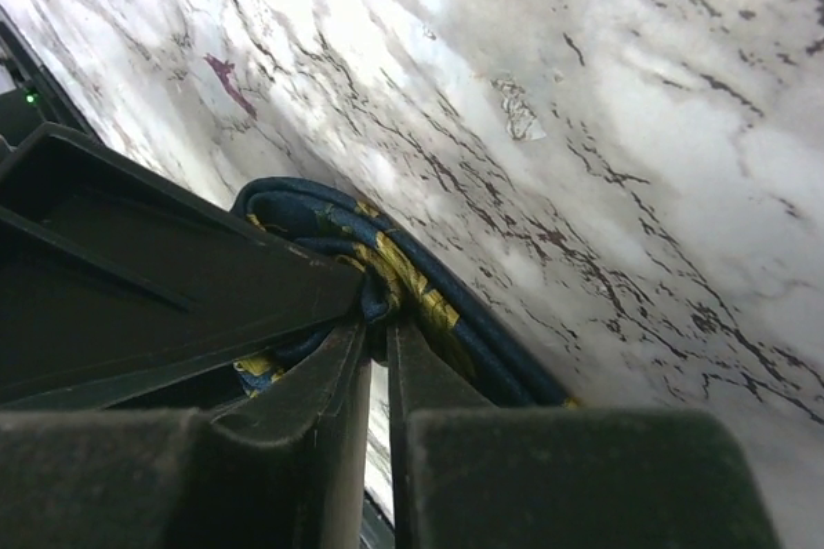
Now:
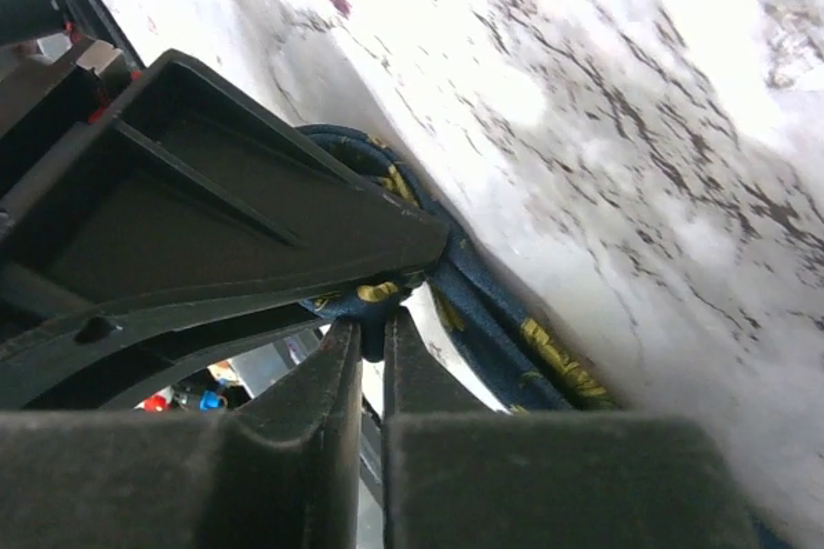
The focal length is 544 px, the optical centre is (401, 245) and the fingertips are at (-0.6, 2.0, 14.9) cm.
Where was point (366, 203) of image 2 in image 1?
[270, 258]
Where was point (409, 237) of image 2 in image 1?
[319, 290]
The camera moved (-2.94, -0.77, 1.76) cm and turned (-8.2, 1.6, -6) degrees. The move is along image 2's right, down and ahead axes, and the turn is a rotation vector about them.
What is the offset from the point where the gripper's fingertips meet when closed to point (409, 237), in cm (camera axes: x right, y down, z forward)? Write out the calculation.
Same point in image 1: (319, 290)
Lens distortion: small
Corrected for the turn = (319, 290) rotated by (8.2, -1.6, 6) degrees = (303, 203)
Parallax in x = 303 − 409 = -106 px
Pixels from centre = 303 − 401 = -98 px
Depth = (focal length × move right − pixels from centre × move ahead) / parallax = (544 × (-2.94) − (-98) × 1.76) / (-106) = (-1599.36 − (-172.48)) / (-106) = -1426.88 / (-106) = 13.5 cm
Right of the camera = (x − centre x) × depth / focal length = (409 − 401) × 13.5 / 544 = 0.2 cm
Down from the camera = (y − centre y) × depth / focal length = (237 − 245) × 13.5 / 544 = -0.2 cm
Offset = (right, down, depth) − fingertips = (0.2, -0.2, 13.5) − (-0.6, 2.0, 14.9) = (0.8, -2.2, -1.4) cm
Between the fingers? no
